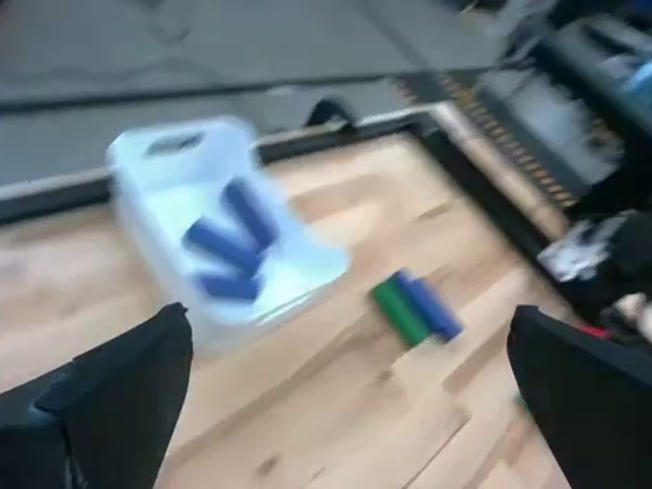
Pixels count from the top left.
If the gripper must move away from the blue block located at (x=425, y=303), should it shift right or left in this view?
Left.

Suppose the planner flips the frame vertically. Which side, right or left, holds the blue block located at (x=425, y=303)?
Right.

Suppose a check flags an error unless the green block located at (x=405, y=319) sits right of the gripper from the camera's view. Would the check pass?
Yes.

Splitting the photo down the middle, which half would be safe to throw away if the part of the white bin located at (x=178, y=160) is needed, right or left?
Right.

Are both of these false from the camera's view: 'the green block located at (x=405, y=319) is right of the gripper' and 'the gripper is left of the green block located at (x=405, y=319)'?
No.

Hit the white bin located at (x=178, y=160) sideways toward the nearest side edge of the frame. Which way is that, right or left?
Left.

